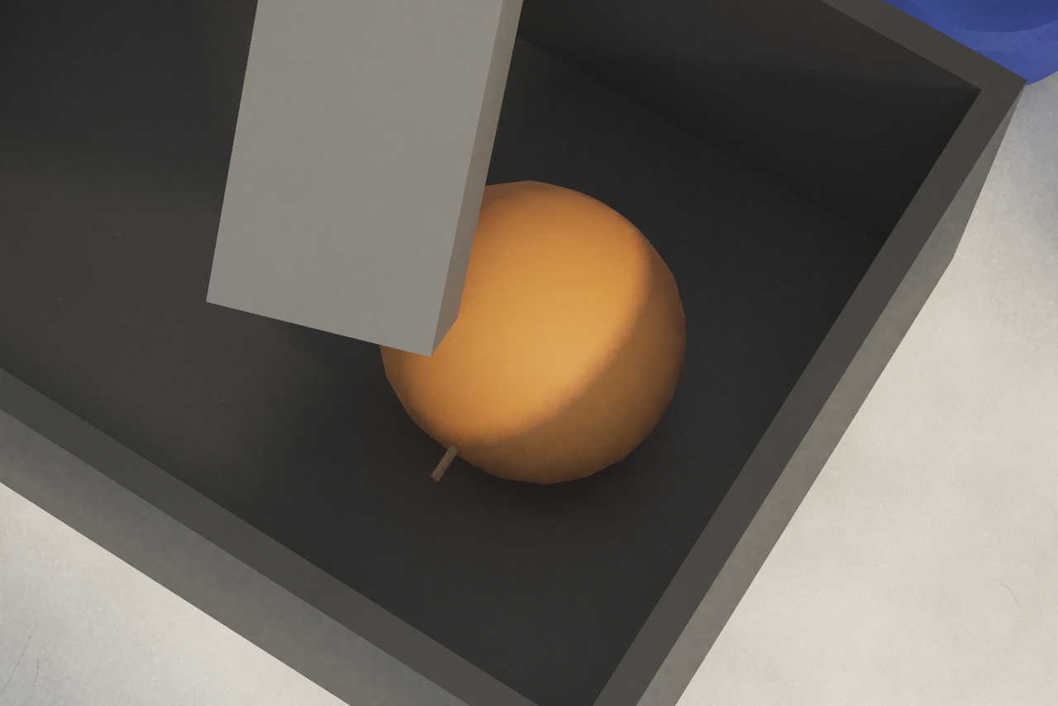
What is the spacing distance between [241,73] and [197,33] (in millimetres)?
19

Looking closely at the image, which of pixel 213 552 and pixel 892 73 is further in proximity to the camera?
pixel 892 73

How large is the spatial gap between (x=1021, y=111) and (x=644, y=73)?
114 mm

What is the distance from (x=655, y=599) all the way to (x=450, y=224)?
148 mm

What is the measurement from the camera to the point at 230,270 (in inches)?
23.45

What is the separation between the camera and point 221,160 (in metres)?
0.72

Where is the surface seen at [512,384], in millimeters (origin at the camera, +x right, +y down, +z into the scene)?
(-4, 8, 626)

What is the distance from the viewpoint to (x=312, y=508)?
27.21 inches

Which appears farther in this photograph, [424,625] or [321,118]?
[424,625]

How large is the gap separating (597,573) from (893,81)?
159 mm

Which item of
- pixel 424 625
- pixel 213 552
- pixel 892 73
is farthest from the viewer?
pixel 424 625

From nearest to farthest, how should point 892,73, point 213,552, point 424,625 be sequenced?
point 213,552, point 892,73, point 424,625

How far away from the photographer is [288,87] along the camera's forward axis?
58.1 cm

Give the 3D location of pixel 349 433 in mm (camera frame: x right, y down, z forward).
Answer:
(-50, 23, 698)

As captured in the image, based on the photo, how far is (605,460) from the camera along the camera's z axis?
2.134 ft

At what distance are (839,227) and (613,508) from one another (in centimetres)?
10.6

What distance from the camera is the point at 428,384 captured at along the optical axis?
63.7 cm

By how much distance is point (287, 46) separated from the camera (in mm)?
578

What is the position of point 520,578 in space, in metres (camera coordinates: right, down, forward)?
(-0.002, 0.062, 0.684)

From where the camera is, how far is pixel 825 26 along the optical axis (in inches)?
24.44

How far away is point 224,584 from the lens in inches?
24.21

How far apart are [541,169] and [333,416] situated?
0.311 ft
